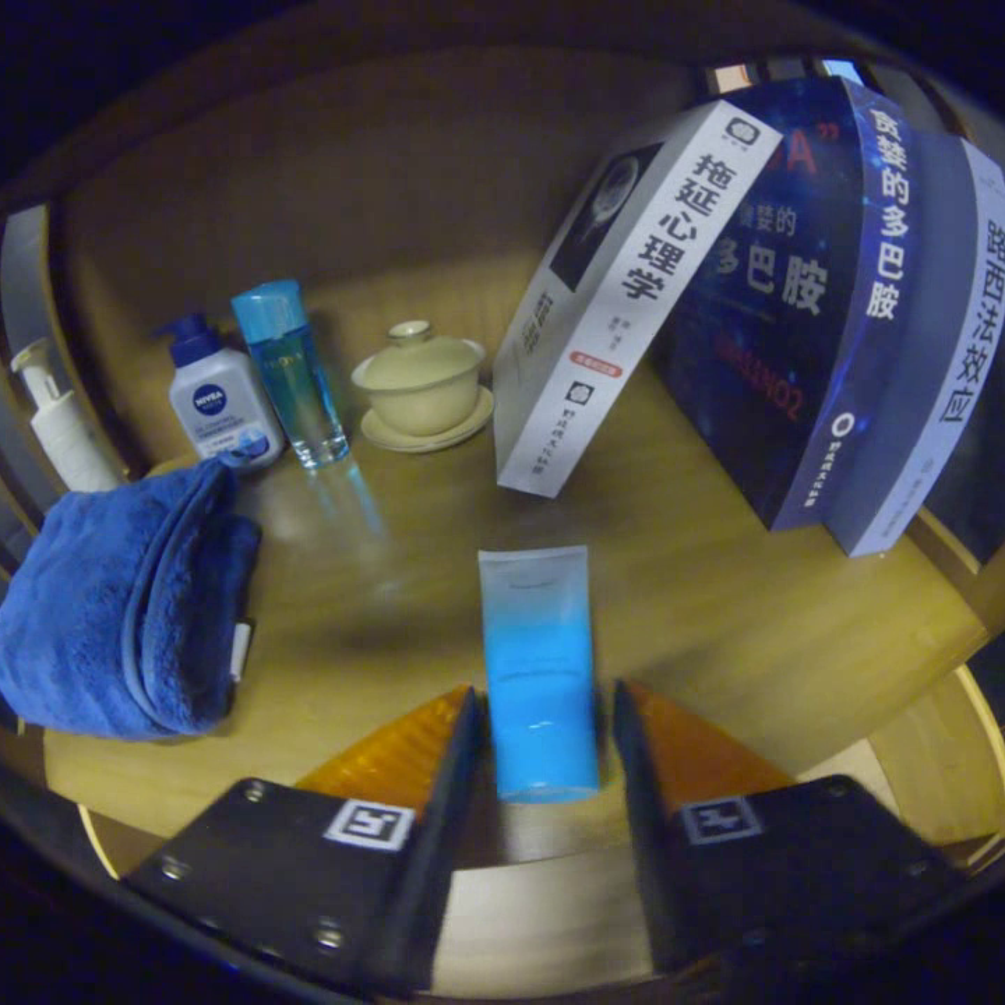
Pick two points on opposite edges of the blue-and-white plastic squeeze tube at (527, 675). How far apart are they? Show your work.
Physical span: about 3.4 cm
Edge pixels: (487, 679), (593, 671)
Span in pixels = sqrt((593 - 487)^2 + (679 - 671)^2) = 106 px
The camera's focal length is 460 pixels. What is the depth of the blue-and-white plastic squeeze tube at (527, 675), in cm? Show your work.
Depth = focal length * physical span / span in pixels = 460 * 3.4 / 106 = 14.8 cm
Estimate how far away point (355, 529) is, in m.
0.22
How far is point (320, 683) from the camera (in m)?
0.16
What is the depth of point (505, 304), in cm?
29.9
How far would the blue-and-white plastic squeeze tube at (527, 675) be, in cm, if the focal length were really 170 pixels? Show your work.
Depth = focal length * physical span / span in pixels = 170 * 3.4 / 106 = 5.5 cm
